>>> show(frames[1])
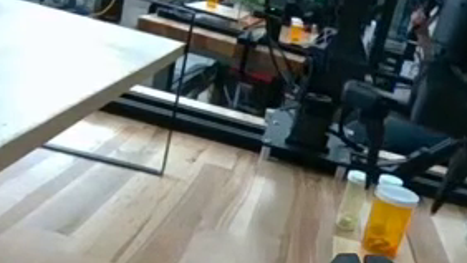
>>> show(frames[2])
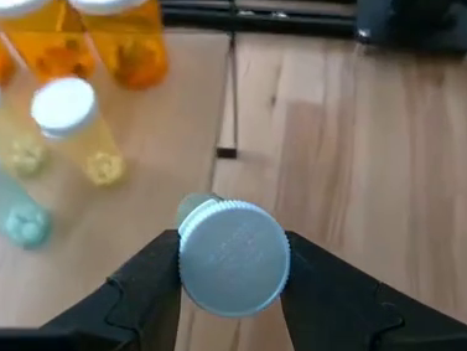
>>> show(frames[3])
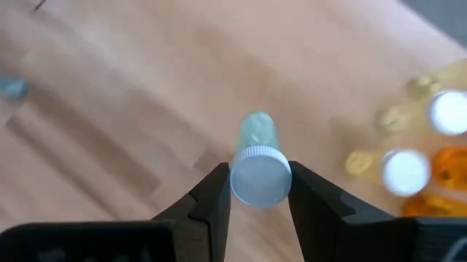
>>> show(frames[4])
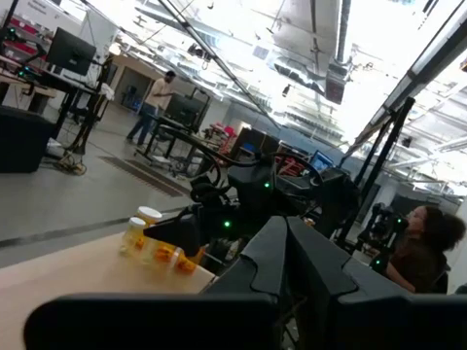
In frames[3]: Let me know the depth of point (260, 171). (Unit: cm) Approximately 9.5 centimetres
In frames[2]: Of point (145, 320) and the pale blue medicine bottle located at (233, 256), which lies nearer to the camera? Point (145, 320)
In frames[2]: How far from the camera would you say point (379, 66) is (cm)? Approximately 42.1 centimetres
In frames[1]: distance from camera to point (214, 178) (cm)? Approximately 64.0 centimetres
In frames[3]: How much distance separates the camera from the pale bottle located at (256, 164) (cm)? Approximately 9.5 centimetres
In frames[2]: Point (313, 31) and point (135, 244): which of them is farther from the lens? Point (313, 31)
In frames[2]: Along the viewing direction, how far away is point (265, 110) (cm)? Approximately 40.2 centimetres
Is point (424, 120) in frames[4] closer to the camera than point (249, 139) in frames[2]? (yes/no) No
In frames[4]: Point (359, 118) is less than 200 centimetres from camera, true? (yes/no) No
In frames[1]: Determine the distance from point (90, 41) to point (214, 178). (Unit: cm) Approximately 23.5 centimetres
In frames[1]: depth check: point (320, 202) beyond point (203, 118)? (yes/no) No
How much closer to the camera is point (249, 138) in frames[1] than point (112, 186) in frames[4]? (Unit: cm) 333.7 centimetres
